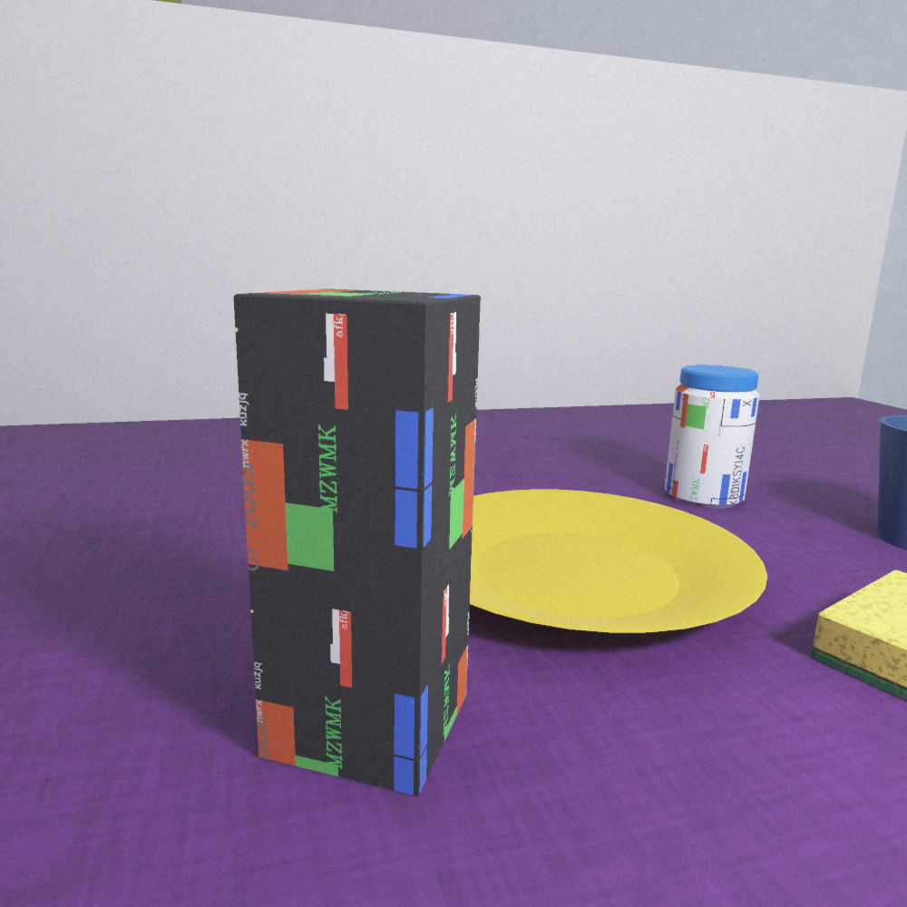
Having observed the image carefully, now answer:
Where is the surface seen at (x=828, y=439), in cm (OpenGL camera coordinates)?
(48.3, 1.8, -89.9)

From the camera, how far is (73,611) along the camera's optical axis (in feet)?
1.366

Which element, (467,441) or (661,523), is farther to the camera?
(661,523)

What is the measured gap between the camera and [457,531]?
0.296 m

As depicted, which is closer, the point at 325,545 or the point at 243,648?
the point at 325,545

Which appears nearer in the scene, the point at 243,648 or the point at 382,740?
the point at 382,740

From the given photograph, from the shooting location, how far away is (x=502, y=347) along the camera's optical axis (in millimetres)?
1010

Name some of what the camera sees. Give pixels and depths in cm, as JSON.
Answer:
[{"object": "jar", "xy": [712, 435], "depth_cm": 60.4}]

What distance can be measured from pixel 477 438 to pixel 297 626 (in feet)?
1.946

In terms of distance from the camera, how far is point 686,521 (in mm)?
534

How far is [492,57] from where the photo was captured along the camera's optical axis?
2.961 feet

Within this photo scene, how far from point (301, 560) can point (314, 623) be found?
0.027 m

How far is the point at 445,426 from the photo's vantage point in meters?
0.264

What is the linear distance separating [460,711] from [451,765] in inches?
1.46

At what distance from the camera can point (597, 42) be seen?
3.039m

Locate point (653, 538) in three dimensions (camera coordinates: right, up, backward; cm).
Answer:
(15.2, -6.4, -53.0)

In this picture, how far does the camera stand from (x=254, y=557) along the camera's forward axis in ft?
0.895

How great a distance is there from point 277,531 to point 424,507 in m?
0.061
